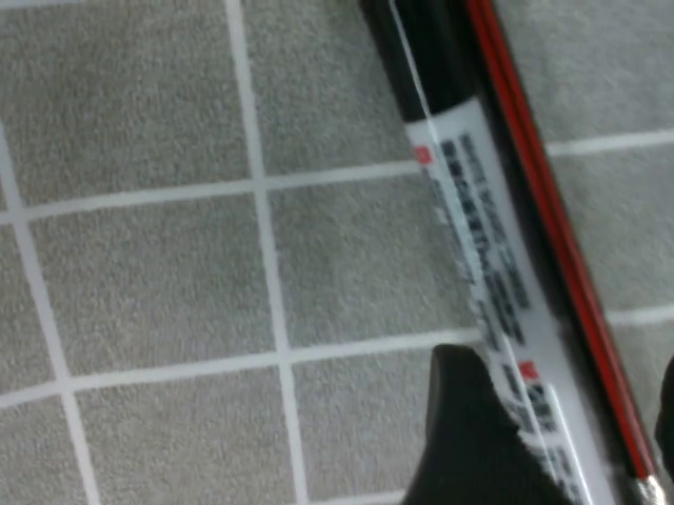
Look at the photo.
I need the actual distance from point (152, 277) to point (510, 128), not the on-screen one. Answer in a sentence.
It's about 3.1 inches.

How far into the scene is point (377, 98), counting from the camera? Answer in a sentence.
The depth is 5.2 inches.

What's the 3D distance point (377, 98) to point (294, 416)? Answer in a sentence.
They're about 2.9 inches apart.

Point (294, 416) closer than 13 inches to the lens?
yes

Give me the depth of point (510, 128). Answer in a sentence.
It's about 4.7 inches away.

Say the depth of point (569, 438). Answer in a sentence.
It's about 5.2 inches away.

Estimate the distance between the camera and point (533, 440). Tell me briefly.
5.4 inches, roughly.

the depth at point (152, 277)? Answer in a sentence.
I'd say 5.4 inches.

